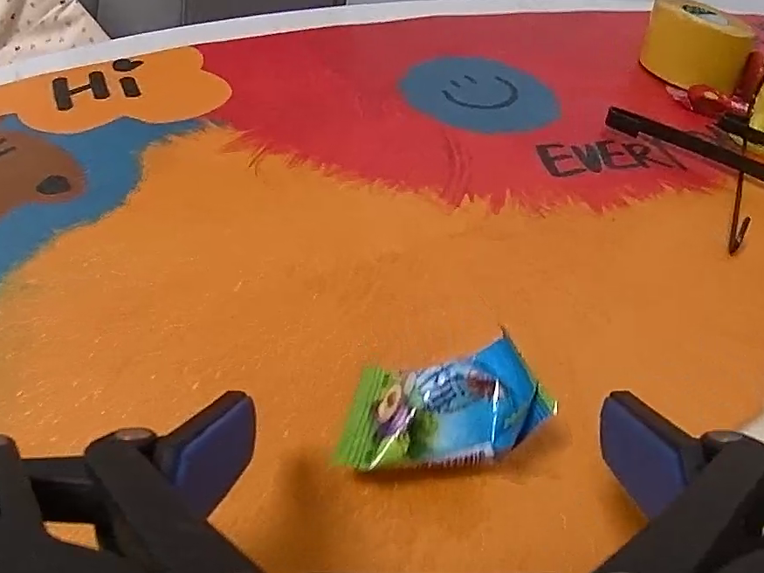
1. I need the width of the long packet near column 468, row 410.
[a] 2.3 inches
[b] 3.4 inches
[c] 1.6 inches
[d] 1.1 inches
d
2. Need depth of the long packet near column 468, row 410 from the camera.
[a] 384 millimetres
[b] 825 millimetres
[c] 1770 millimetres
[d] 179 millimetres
d
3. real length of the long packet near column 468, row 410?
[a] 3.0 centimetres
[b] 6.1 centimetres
b
